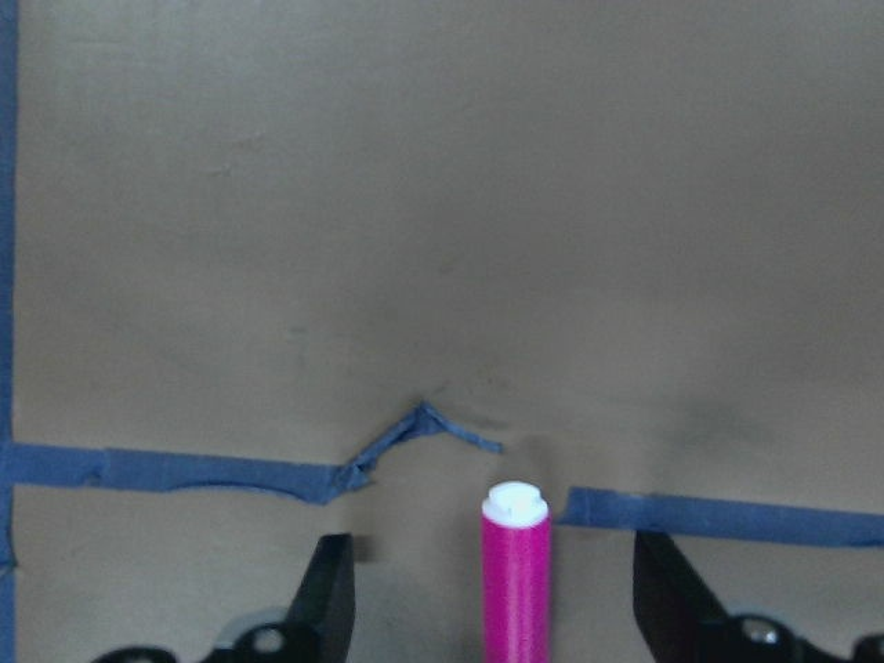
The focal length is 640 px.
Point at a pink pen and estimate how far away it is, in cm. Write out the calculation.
Position in the image: (514, 510)
Opposite edges: (484, 571), (549, 571)
Span in pixels = 549 − 484 = 65 px
Physical span ≈ 1.5 cm
Distance = focal length × physical span / span in pixels = 640 × 1.5 / 65 = 14.8 cm
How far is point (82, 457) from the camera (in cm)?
14.9
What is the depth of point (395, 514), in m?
0.15
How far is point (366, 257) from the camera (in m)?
0.14
